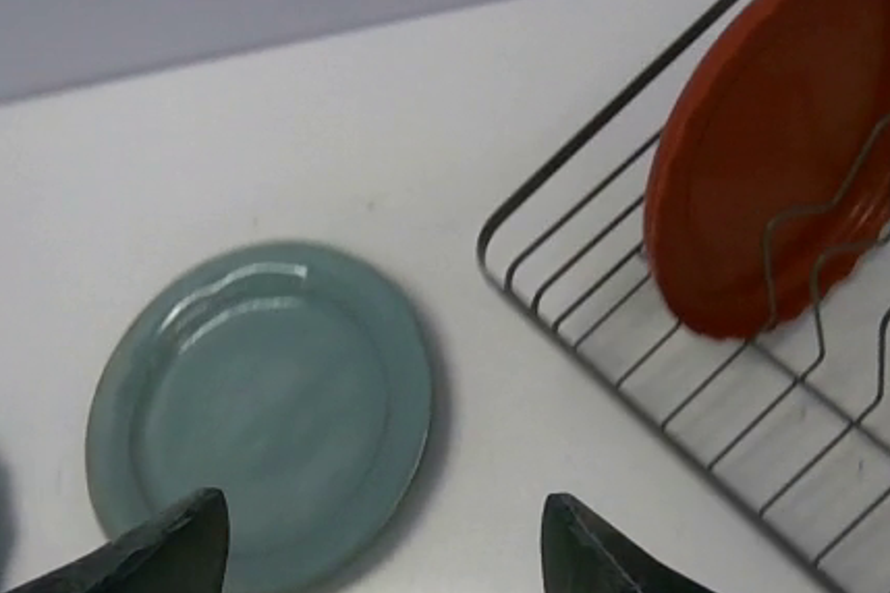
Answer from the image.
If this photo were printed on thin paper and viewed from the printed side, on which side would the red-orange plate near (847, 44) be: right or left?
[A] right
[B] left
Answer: A
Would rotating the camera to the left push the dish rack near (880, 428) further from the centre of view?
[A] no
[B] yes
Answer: B
